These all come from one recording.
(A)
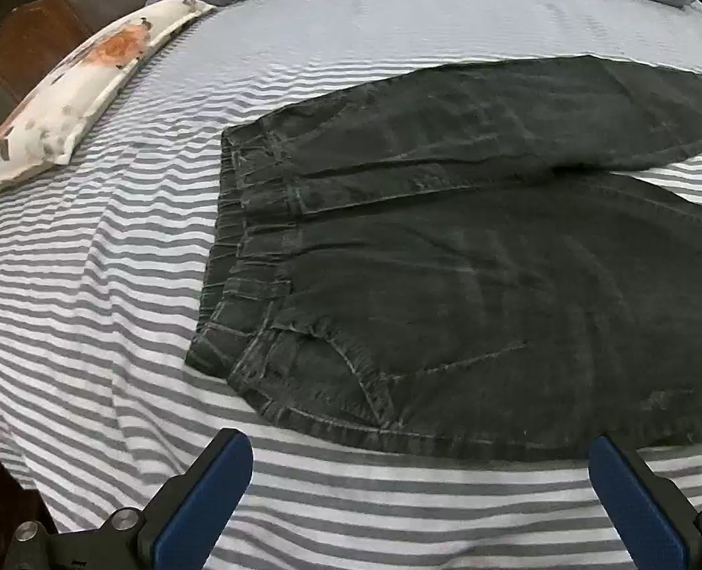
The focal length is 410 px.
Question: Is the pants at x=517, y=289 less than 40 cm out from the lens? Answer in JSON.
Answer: {"value": true}

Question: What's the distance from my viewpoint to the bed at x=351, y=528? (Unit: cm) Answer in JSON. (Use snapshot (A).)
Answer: {"value_cm": 23.0}

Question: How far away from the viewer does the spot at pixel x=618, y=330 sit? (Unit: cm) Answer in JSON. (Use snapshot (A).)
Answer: {"value_cm": 24.8}

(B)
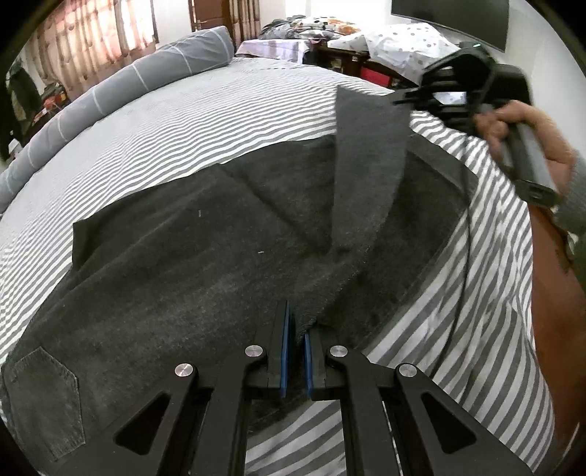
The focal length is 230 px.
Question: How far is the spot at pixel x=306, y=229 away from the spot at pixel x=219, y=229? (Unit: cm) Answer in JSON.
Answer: {"value_cm": 7.2}

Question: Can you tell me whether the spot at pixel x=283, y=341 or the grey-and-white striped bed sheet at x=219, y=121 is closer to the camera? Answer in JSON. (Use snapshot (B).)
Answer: {"value": "spot at pixel x=283, y=341"}

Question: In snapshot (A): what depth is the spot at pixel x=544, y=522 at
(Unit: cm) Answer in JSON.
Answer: {"value_cm": 20.5}

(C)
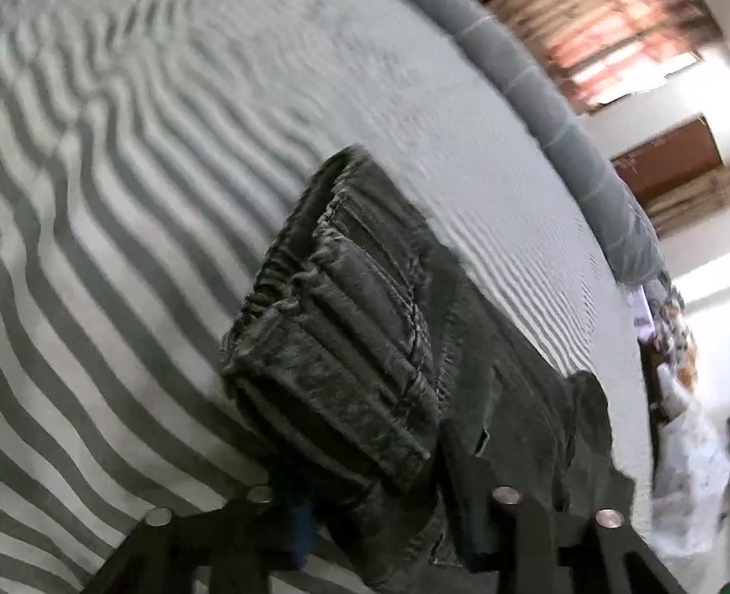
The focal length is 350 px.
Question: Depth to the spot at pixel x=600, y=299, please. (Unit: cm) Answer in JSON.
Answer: {"value_cm": 59.8}

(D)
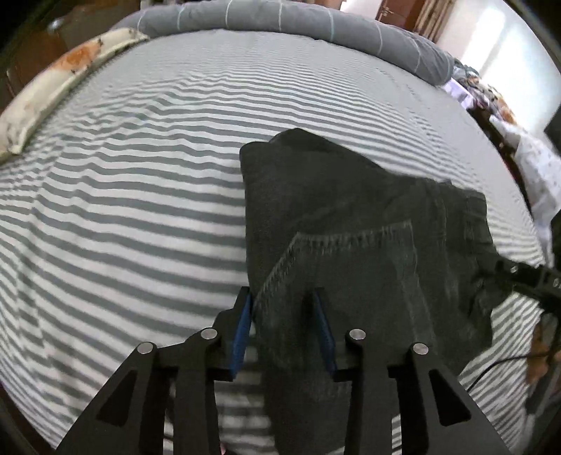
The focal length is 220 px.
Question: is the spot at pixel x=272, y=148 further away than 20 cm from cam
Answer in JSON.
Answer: {"value": false}

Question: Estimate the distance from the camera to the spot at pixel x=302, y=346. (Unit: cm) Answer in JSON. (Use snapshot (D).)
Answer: {"value_cm": 10.4}

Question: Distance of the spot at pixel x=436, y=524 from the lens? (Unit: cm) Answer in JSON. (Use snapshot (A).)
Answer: {"value_cm": 22.1}

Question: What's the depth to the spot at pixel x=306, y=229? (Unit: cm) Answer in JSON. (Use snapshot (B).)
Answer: {"value_cm": 18.3}

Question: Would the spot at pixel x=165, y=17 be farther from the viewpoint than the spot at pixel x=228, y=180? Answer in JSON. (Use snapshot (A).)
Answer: {"value": true}

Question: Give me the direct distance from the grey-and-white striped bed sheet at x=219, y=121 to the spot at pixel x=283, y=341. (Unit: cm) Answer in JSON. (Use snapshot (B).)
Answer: {"value_cm": 36.6}

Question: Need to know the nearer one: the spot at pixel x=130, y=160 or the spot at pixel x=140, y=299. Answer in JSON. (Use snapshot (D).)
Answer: {"value": "spot at pixel x=140, y=299"}

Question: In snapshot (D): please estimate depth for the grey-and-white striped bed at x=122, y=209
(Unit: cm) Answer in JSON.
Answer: {"value_cm": 14.4}

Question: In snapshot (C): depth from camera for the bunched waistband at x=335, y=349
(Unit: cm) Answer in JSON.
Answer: {"value_cm": 8.4}

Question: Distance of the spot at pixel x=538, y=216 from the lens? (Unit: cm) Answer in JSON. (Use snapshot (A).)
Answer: {"value_cm": 31.1}

